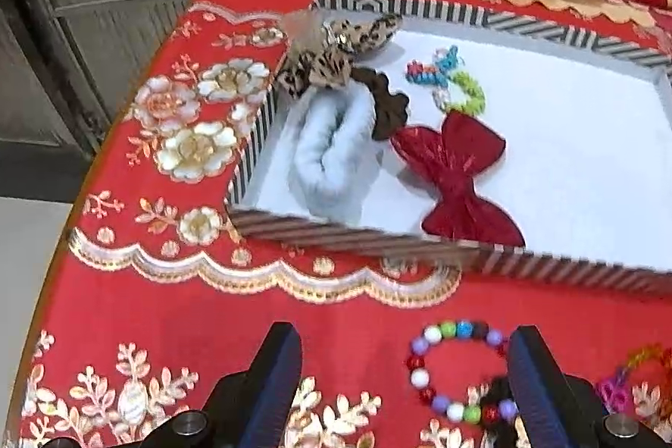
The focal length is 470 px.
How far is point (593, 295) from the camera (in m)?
0.277
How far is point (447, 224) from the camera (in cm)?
27.1
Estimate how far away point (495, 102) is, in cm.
35.4
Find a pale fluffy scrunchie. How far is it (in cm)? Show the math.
Position in the image: (339, 120)
Opposite edges: (298, 141), (363, 152)
Size in the image = √((363 - 298)² + (152 - 141)²) = 66 px
Physical size ≈ 3.9 cm
Depth = focal length × physical size / size in the image = 470 × 3.9 / 66 = 27.8 cm
